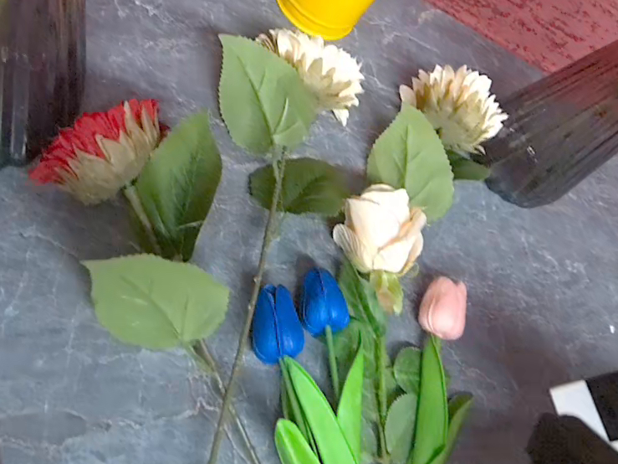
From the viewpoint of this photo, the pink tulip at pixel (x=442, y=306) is 44.7 centimeters away.
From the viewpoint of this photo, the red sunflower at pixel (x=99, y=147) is 31.3 centimeters away.
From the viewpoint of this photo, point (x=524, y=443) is 48.1 centimeters away.
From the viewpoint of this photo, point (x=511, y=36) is 68.4 centimeters away.
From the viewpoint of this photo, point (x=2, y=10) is 23.2 centimeters away.
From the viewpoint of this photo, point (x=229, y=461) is 36.3 centimeters away.
